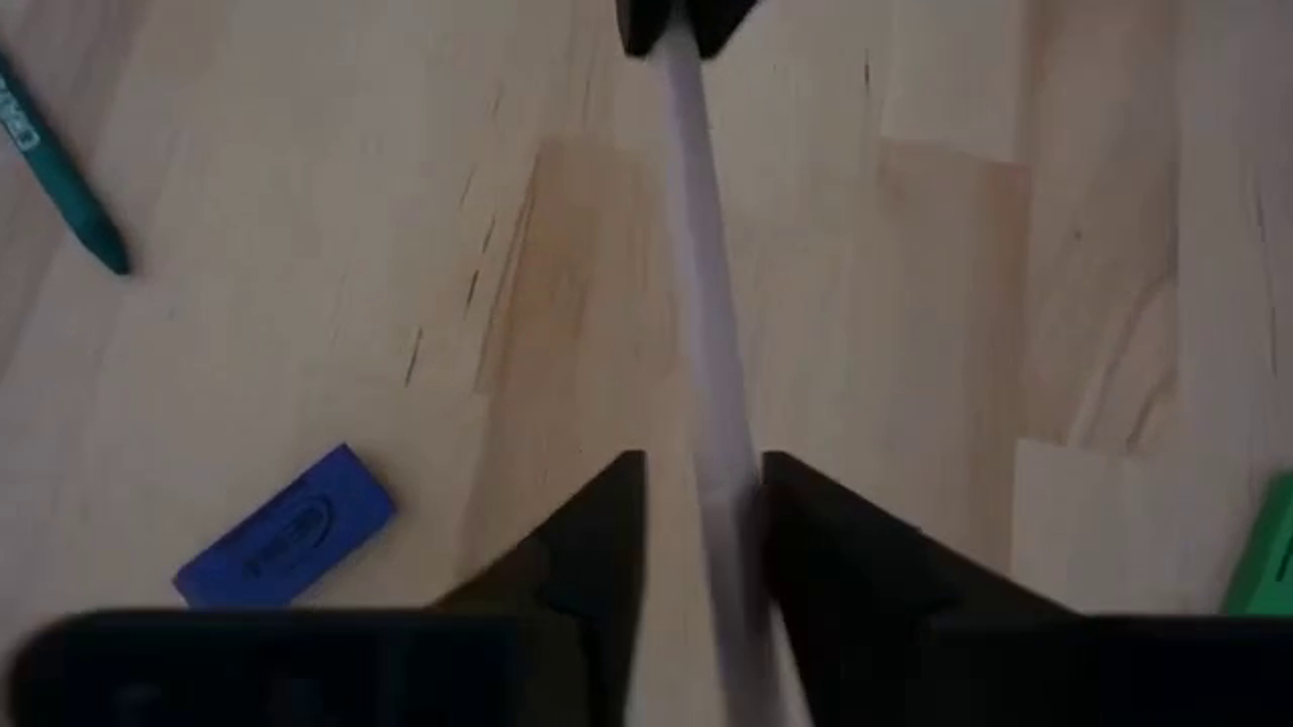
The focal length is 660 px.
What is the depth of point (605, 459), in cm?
16.5
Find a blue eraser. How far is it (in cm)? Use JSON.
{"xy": [263, 564], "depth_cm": 14.9}
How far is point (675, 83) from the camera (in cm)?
11.1
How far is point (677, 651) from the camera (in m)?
0.160
